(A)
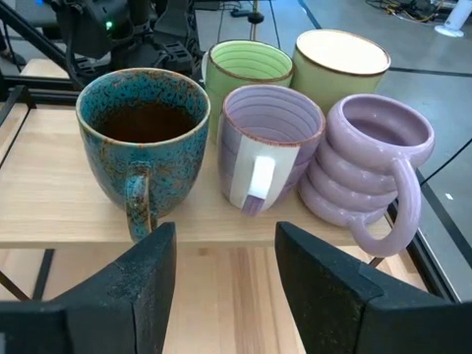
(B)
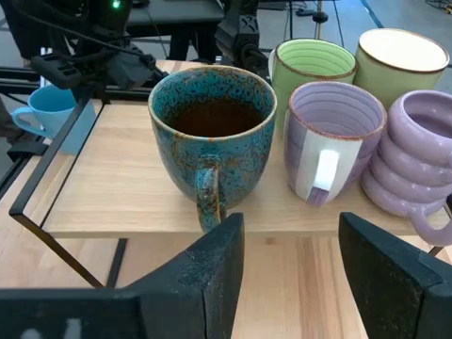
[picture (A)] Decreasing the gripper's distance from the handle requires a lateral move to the left.
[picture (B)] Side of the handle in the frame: right.
